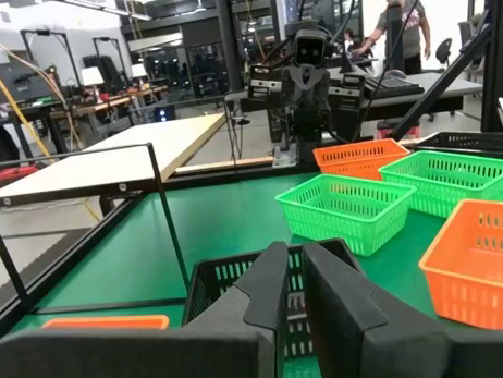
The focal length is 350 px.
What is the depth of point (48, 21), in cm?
405.2
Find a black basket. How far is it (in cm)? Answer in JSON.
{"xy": [502, 146], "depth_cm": 59.8}
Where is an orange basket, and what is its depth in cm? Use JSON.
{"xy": [355, 159], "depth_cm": 60.6}
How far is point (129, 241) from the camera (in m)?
0.59
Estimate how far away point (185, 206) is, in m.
0.69
